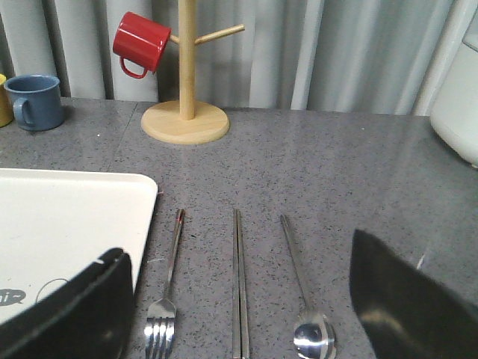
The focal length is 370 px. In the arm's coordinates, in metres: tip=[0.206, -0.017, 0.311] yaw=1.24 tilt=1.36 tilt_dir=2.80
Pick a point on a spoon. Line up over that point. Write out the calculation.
Spoon: pixel (314, 334)
Going straight down, the gripper lands: below the image
Offset right in the image: about 0.068 m
Offset up in the image: about 0.112 m
Image right, in the arm's axes = (cos(yaw), sin(yaw)) = (cos(1.24), sin(1.24)) = (0.325, 0.946)
Image up, in the arm's axes = (-sin(yaw), cos(yaw)) = (-0.946, 0.325)
Move = offset right * image right + offset up * image up = 0.068 * (0.325, 0.946) + 0.112 * (-0.946, 0.325) = (-0.084, 0.101) m
New position = tip + move = (0.206, -0.017) + (-0.084, 0.101) = (0.122, 0.084) m
Length of the move = sqrt((-0.084)^2 + 0.101^2) = 0.131 m
Lined up to begin with (within 0.02 m)? 0.131 >= 0.02, so no
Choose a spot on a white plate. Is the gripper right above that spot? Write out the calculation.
White plate: pixel (63, 217)
Going straight down, the gripper lands: below the image
Offset right in the image: about -0.195 m
Offset up in the image: about 0.244 m
Image right, in the arm's axes = (cos(yaw), sin(yaw)) = (cos(1.24), sin(1.24)) = (0.325, 0.946)
Image up, in the arm's axes = (-sin(yaw), cos(yaw)) = (-0.946, 0.325)
Move = offset right * image right + offset up * image up = -0.195 * (0.325, 0.946) + 0.244 * (-0.946, 0.325) = (-0.294, -0.105) m
New position = tip + move = (0.206, -0.017) + (-0.294, -0.105) = (-0.088, -0.122) m
Length of the move = sqrt((-0.294)^2 + (-0.105)^2) = 0.312 m
Lined up (within 0.02 m)? 0.312 >= 0.02, so no
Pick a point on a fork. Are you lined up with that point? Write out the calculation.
Fork: pixel (161, 312)
Going straight down, the gripper lands: below the image
Offset right in the image: about -0.064 m
Offset up in the image: about 0.121 m
Image right, in the arm's axes = (cos(yaw), sin(yaw)) = (cos(1.24), sin(1.24)) = (0.325, 0.946)
Image up, in the arm's axes = (-sin(yaw), cos(yaw)) = (-0.946, 0.325)
Move = offset right * image right + offset up * image up = -0.064 * (0.325, 0.946) + 0.121 * (-0.946, 0.325) = (-0.135, -0.021) m
New position = tip + move = (0.206, -0.017) + (-0.135, -0.021) = (0.071, -0.038) m
Length of the move = sqrt((-0.135)^2 + (-0.021)^2) = 0.137 m
Lined up (within 0.02 m)? 0.137 >= 0.02, so no
